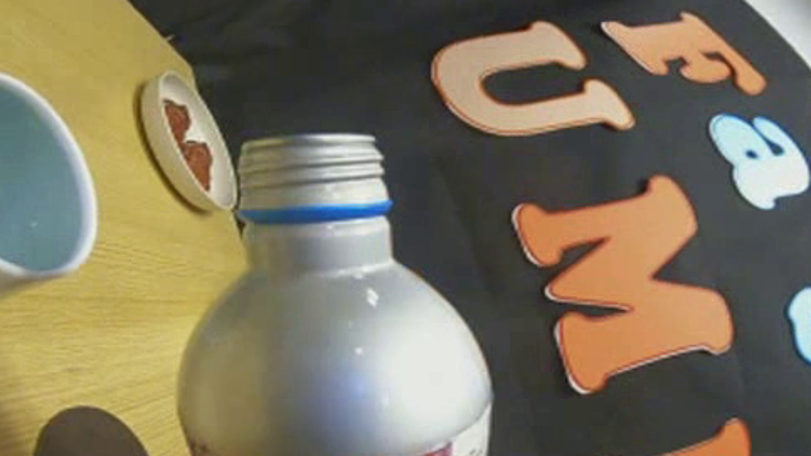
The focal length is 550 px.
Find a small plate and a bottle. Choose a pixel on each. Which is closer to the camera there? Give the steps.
Small plate: at (160, 90), depth ≈ 47.3 cm
Bottle: at (332, 367), depth ≈ 9.4 cm
Compare the depths: 9.4 < 47.3
Closer to the camera: bottle
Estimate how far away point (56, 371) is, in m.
0.251
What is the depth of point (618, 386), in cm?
78.0
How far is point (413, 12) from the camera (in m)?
0.815
